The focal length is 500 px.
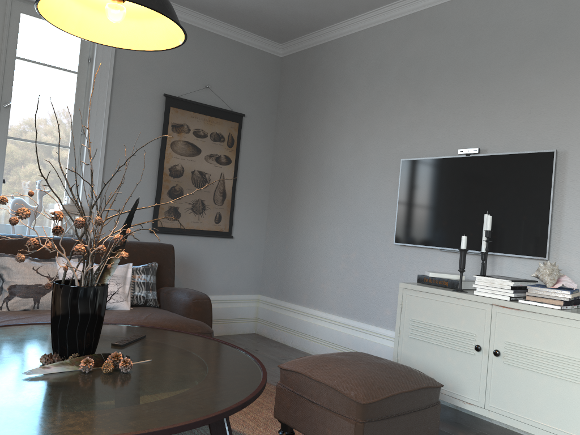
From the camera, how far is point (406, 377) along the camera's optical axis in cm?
213

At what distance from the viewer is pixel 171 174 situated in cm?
414

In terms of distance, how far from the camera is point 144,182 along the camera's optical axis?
4.04 metres

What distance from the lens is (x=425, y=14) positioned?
3.58m

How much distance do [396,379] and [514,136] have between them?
1.71 meters

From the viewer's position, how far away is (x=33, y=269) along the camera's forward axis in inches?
109

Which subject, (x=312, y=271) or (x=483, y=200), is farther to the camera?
(x=312, y=271)

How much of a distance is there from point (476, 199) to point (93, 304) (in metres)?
2.33

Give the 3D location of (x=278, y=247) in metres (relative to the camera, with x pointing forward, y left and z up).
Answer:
(4.64, 0.11, -0.31)

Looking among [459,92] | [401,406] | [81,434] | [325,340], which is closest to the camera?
[81,434]

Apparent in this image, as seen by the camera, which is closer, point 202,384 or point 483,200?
point 202,384

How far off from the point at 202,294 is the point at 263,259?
166 centimetres

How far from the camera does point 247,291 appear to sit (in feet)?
15.4

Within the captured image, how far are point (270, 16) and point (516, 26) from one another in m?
1.95

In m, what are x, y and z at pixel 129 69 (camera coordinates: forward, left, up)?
(3.93, 1.25, 1.13)

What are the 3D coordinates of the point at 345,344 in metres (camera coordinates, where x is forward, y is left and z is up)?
(3.83, -0.43, -0.99)

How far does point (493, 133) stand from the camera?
3.09m

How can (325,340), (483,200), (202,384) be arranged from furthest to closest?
(325,340)
(483,200)
(202,384)

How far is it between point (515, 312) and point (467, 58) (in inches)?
68.6

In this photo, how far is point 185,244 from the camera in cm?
429

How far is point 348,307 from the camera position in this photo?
12.8 feet

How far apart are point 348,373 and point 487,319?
0.84 meters

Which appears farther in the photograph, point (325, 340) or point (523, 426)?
point (325, 340)
